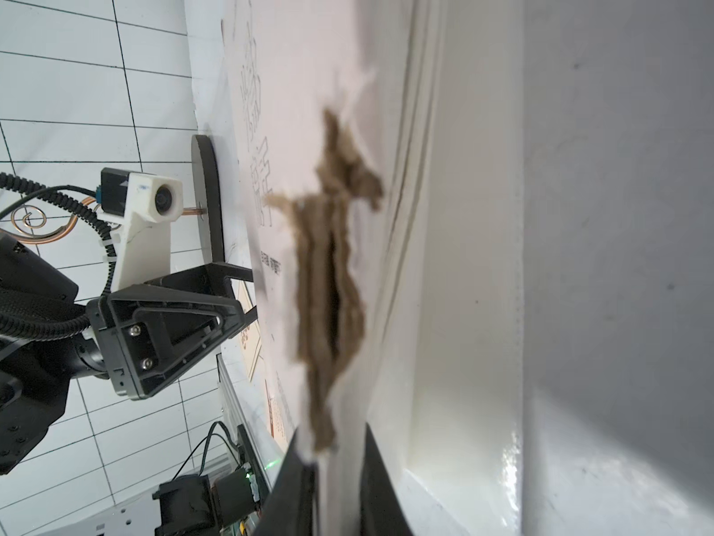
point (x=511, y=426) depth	105 mm
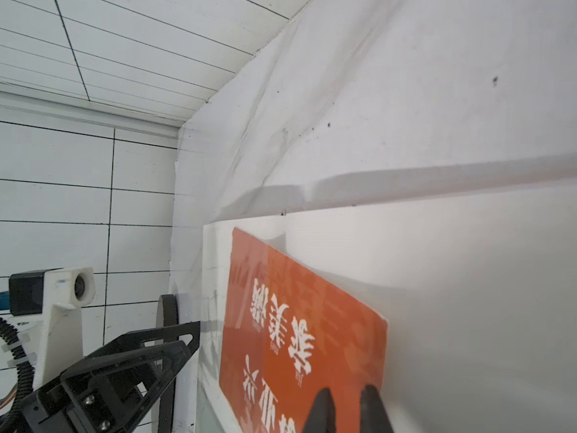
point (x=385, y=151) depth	118 mm
